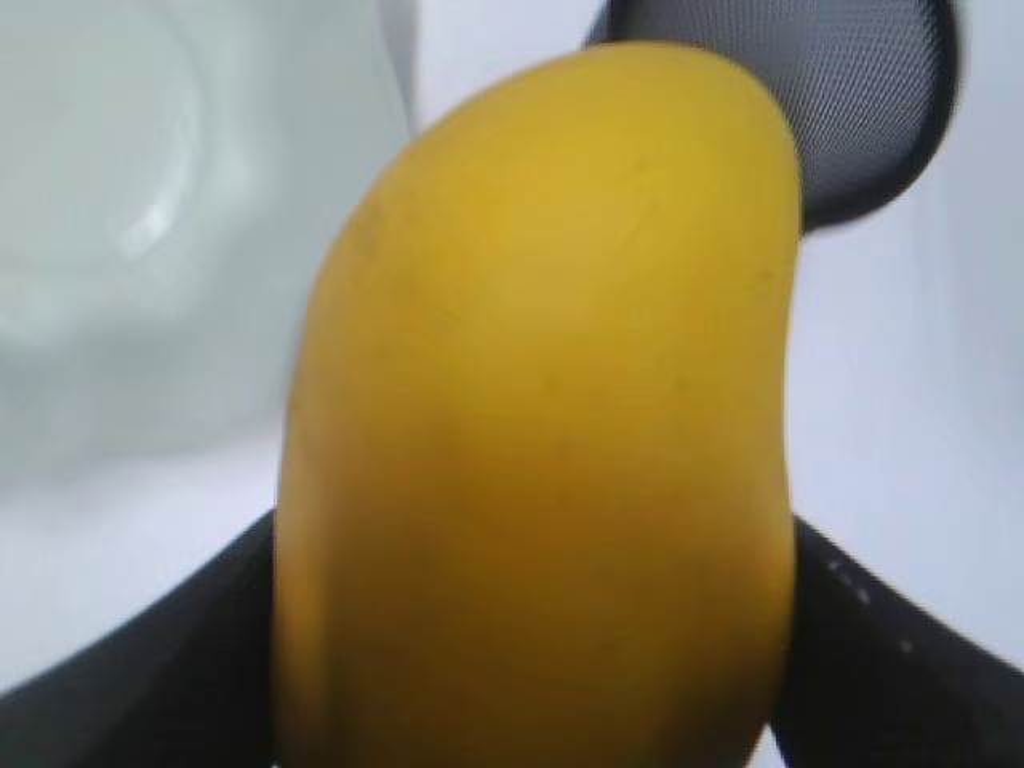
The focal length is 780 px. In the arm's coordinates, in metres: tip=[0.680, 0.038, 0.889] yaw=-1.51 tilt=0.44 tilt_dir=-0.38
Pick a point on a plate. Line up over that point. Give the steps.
Plate: pixel (144, 226)
Spot straight below the gripper: (446, 486)
Gap right in the image ≈ -0.084 m
Gap up in the image ≈ 0.073 m
Image right, in the arm's axes = (cos(yaw), sin(yaw)) = (cos(-1.51), sin(-1.51)) = (0.061, -0.998)
Image up, in the arm's axes = (-sin(yaw), cos(yaw)) = (0.998, 0.061)
Move = gap right × image right + gap up × image up = -0.084 × (0.061, -0.998) + 0.073 × (0.998, 0.061) = (0.068, 0.088) m
New position = tip + move = (0.680, 0.038) + (0.068, 0.088) = (0.748, 0.126) m
Distance to move = √(0.068² + 0.088²) = 0.111 m
Lined up before moving (within 0.02 m)? 0.111 ≥ 0.02, so no
